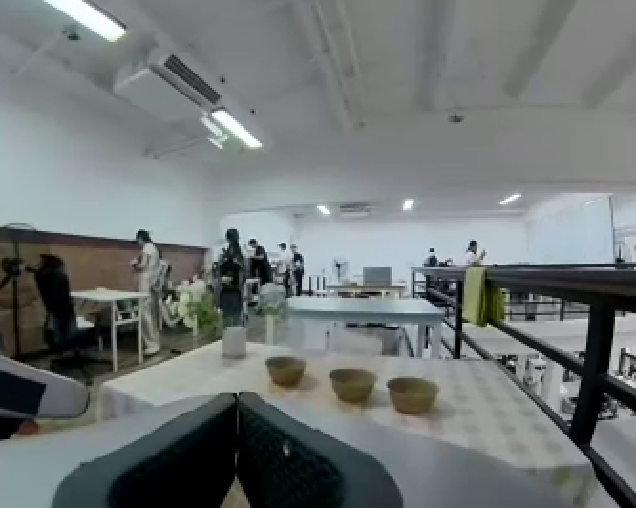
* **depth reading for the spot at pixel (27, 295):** 1.80 metres
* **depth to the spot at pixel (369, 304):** 2.25 metres
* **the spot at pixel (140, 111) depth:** 2.92 metres
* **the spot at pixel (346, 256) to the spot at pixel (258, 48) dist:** 3.77 metres
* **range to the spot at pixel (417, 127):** 4.15 metres
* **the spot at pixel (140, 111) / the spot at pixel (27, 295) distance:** 2.55 metres
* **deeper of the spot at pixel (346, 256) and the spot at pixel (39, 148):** the spot at pixel (346, 256)
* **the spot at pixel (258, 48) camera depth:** 2.66 metres
